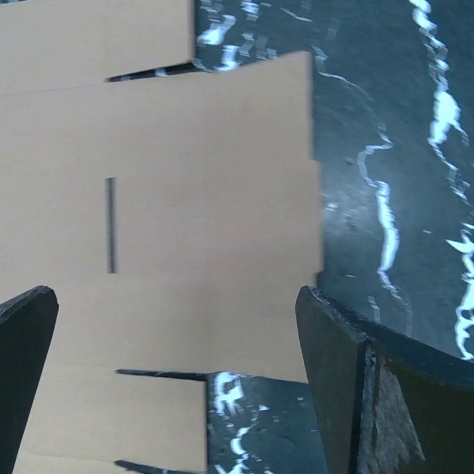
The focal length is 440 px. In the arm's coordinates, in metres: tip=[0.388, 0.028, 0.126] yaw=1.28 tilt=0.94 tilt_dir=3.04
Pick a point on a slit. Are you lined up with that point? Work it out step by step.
Slit: at (111, 180)
Spot straight below the gripper: (227, 281)
Offset right in the image: about -0.073 m
Offset up in the image: about 0.063 m
Image right, in the arm's axes = (cos(yaw), sin(yaw)) = (cos(1.28), sin(1.28)) = (0.287, 0.958)
Image up, in the arm's axes = (-sin(yaw), cos(yaw)) = (-0.958, 0.287)
Move = offset right * image right + offset up * image up = -0.073 * (0.287, 0.958) + 0.063 * (-0.958, 0.287) = (-0.081, -0.052) m
Target = tip + move = (0.388, 0.028) + (-0.081, -0.052) = (0.307, -0.024) m
Distance to move = sqrt((-0.081)^2 + (-0.052)^2) = 0.096 m
Lined up (within 0.02 m)? 0.096 >= 0.02, so no
